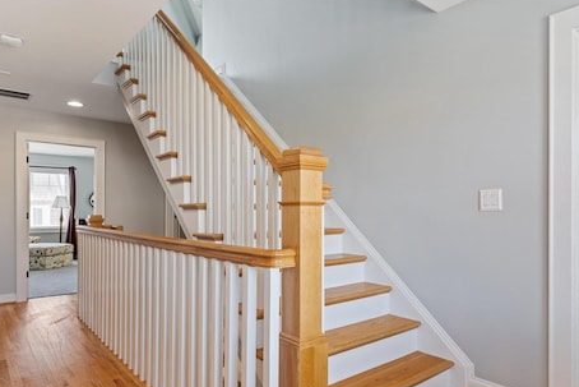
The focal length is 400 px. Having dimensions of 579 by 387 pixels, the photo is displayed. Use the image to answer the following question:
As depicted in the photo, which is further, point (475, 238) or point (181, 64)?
point (181, 64)

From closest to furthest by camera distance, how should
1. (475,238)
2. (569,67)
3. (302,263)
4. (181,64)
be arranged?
(302,263), (569,67), (475,238), (181,64)

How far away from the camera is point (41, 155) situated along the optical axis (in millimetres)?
9554

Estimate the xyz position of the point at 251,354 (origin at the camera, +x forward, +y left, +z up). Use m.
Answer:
(1.44, 0.14, -0.59)

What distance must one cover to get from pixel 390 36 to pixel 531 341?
2.03m

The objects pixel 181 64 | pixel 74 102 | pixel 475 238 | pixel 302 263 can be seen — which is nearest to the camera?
pixel 302 263

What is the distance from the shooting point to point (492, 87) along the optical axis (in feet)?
7.01

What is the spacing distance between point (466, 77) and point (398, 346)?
1576 millimetres

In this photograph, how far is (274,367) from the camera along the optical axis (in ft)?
4.58

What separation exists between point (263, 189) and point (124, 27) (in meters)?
1.72

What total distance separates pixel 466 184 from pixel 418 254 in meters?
0.52

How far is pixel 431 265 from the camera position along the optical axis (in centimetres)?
237

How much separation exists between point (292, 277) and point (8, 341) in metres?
2.98

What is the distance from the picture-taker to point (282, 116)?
3780mm

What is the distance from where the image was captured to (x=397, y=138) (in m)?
2.63

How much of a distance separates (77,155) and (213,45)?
634cm

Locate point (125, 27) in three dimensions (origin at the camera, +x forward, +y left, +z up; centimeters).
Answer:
(282, 109, 110)

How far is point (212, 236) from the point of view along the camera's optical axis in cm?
232

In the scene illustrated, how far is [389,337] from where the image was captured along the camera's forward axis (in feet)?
7.18

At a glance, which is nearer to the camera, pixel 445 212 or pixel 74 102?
pixel 445 212

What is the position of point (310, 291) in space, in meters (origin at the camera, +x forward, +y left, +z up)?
(1.43, -0.08, -0.36)

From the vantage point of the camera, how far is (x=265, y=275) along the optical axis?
1.40m
